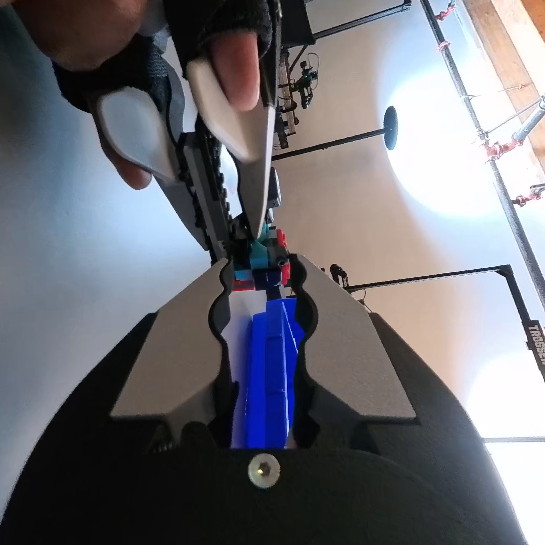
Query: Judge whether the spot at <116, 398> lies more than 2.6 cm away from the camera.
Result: yes
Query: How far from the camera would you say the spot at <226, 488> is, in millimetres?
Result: 46
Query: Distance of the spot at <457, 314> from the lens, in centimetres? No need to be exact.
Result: 255
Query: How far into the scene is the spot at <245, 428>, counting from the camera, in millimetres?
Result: 309
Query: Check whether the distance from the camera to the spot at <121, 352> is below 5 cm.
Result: no
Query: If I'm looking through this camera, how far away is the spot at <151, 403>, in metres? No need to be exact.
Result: 0.06
